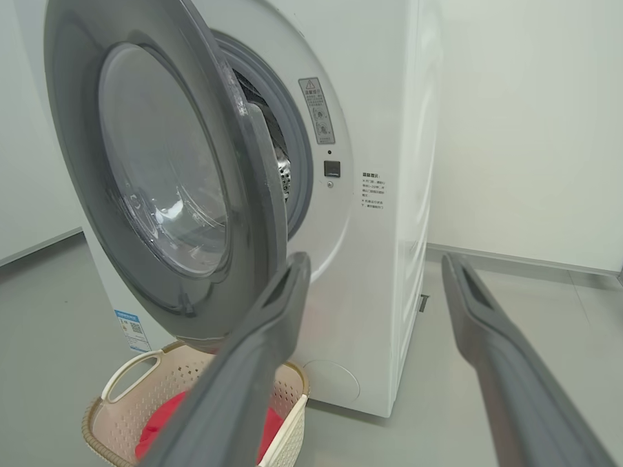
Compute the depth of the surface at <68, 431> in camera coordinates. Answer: 628 millimeters
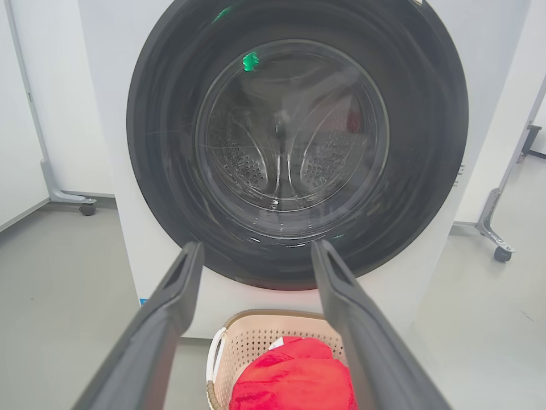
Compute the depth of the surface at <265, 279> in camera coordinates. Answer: 462 millimeters
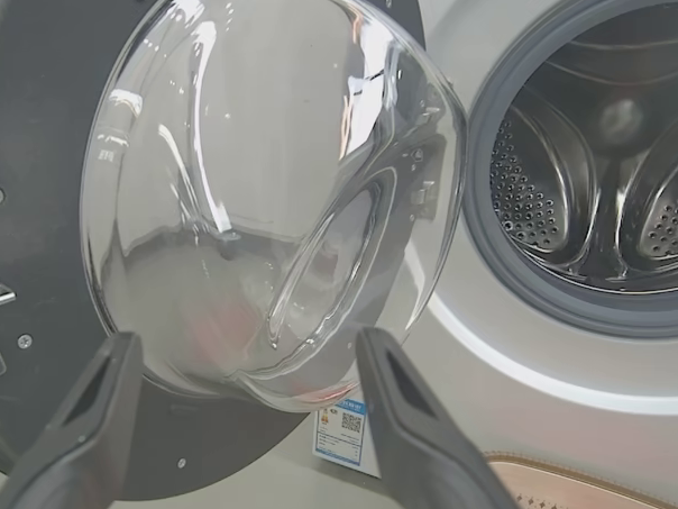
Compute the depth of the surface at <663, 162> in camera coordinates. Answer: 546 millimeters
